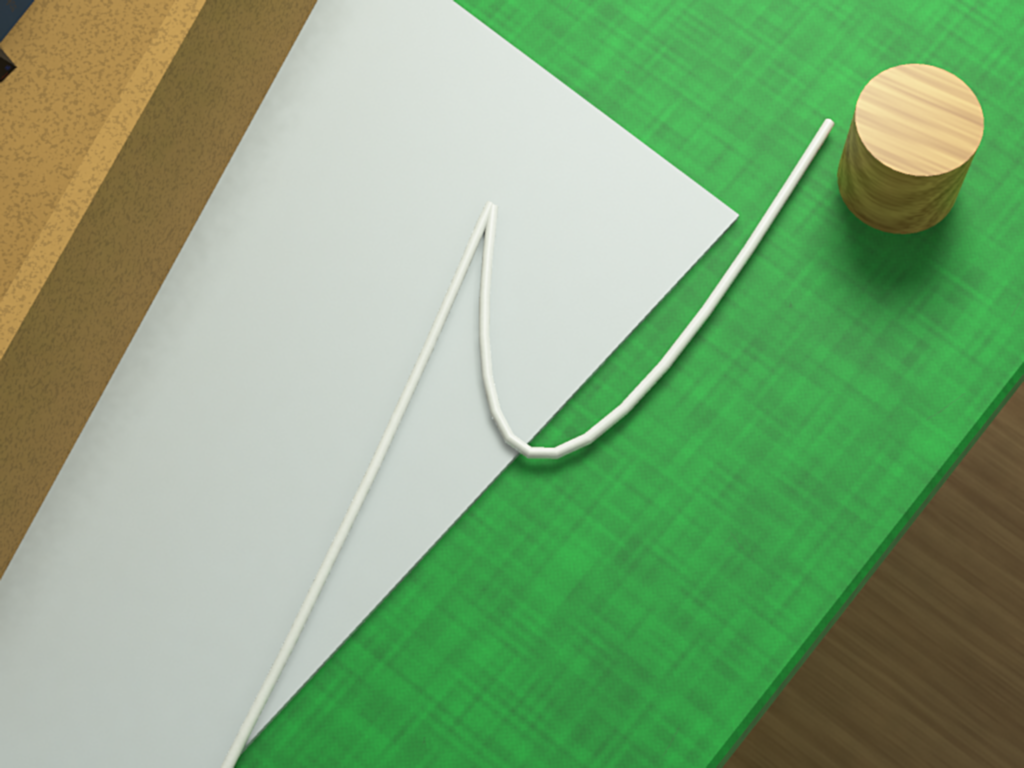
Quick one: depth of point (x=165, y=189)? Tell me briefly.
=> Maybe 56.8 centimeters.
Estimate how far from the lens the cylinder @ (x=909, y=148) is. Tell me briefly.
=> Roughly 57.3 centimeters from the viewpoint.
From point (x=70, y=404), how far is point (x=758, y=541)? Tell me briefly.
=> It's about 19.2 centimeters.
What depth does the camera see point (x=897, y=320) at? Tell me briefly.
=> About 59.2 centimeters.
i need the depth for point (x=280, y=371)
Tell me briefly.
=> Somewhere near 58.4 centimeters.
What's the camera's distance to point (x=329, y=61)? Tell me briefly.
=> I'd estimate 62.3 centimeters.
